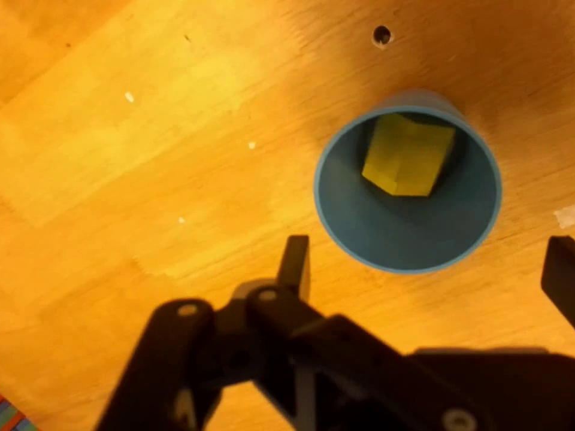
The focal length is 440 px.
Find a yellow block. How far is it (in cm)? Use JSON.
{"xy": [410, 147], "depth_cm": 22.3}
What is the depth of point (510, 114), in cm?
25.0
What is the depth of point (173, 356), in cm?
9.0
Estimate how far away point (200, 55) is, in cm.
27.1
